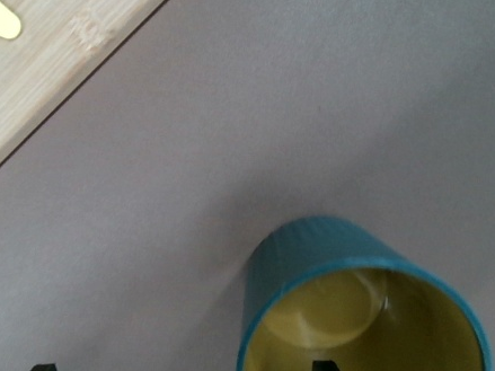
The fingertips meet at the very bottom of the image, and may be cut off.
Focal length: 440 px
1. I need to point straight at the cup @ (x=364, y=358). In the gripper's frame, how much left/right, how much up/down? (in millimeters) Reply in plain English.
In the gripper's own frame, pointing the fingers straight at the cup @ (x=364, y=358) calls for a shift of 87 millimeters to the right and 21 millimeters down.
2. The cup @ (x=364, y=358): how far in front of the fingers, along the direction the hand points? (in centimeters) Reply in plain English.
Counting only the direction the gripper points, the cup @ (x=364, y=358) is ahead of the jaw tips by 5.3 centimeters.
